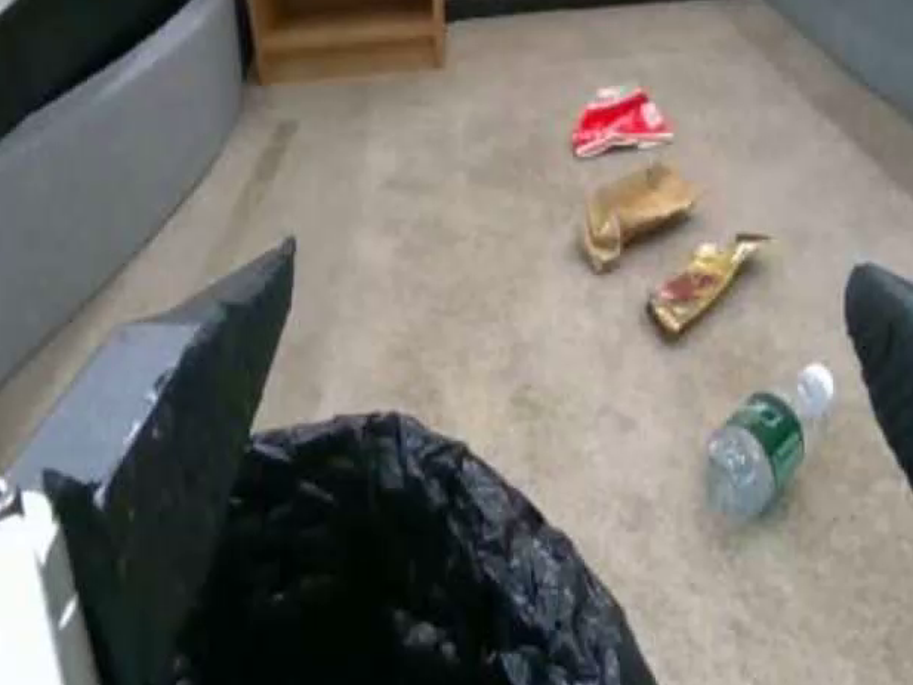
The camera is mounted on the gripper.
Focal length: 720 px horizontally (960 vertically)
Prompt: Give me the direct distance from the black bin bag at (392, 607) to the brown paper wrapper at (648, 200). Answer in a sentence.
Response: The black bin bag at (392, 607) and the brown paper wrapper at (648, 200) are 73.8 cm apart.

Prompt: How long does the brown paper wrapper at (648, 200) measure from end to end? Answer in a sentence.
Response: Tip to tip, the brown paper wrapper at (648, 200) measures about 16.2 cm.

